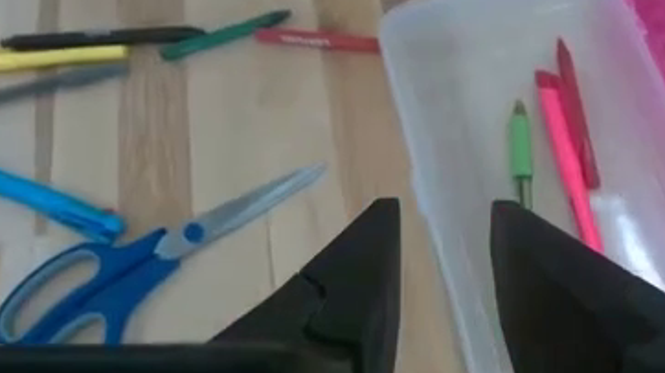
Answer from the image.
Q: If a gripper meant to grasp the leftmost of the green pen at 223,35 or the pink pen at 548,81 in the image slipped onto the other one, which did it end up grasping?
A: The pink pen.
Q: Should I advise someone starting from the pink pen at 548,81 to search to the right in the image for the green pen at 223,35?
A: No.
